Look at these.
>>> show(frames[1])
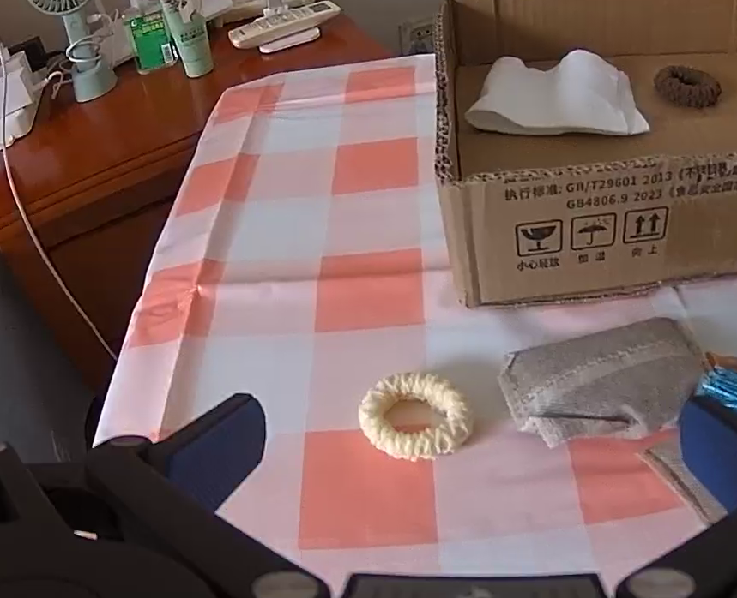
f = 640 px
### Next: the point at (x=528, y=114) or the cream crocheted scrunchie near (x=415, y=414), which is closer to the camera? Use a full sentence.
Of the point at (x=528, y=114) and the cream crocheted scrunchie near (x=415, y=414), the shallower in depth is the cream crocheted scrunchie near (x=415, y=414).

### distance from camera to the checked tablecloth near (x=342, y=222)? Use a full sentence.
The estimated depth of the checked tablecloth near (x=342, y=222) from the camera is 37.3 cm.

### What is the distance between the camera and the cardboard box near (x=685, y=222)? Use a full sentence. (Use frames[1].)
The cardboard box near (x=685, y=222) has a depth from the camera of 25.9 cm.

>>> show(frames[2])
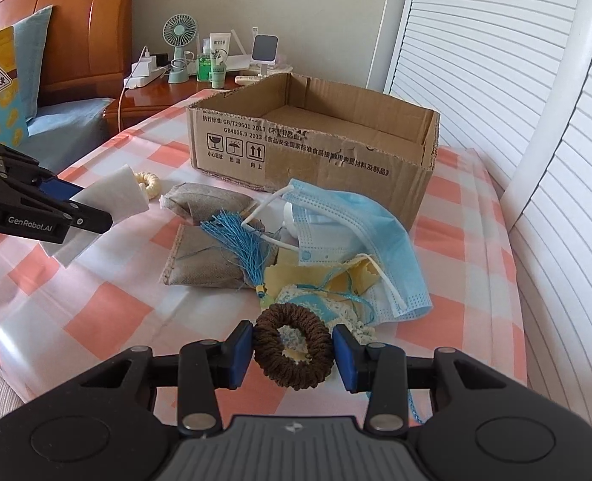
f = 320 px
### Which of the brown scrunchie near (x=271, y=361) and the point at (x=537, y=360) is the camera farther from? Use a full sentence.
Between the brown scrunchie near (x=271, y=361) and the point at (x=537, y=360), the object deeper in the scene is the point at (x=537, y=360).

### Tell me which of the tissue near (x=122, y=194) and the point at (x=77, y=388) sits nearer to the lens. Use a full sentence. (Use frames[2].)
From the camera's viewpoint, the closer of the tissue near (x=122, y=194) and the point at (x=77, y=388) is the point at (x=77, y=388).

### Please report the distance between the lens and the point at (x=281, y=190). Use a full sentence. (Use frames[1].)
The point at (x=281, y=190) is at a depth of 40.6 cm.

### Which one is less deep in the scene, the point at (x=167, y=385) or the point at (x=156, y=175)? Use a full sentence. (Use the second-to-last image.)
Comparing the point at (x=167, y=385) and the point at (x=156, y=175), the smaller distance from the camera belongs to the point at (x=167, y=385).

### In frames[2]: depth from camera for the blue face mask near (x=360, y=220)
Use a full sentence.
The camera sees the blue face mask near (x=360, y=220) at a depth of 22.8 cm.

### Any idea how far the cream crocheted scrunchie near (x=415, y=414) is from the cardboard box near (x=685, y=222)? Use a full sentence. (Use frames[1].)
As the crow flies, the cream crocheted scrunchie near (x=415, y=414) to the cardboard box near (x=685, y=222) is 14.8 cm.

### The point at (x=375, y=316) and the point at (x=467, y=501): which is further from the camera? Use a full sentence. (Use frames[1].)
Comparing the point at (x=467, y=501) and the point at (x=375, y=316), the more distant object is the point at (x=375, y=316).

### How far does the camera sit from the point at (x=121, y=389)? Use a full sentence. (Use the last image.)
The estimated depth of the point at (x=121, y=389) from the camera is 6.6 cm.

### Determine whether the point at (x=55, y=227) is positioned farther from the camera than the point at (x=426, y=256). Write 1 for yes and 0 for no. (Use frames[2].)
0

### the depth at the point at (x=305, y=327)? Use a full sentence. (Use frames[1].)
Measured from the camera, the point at (x=305, y=327) is 32.1 cm away.

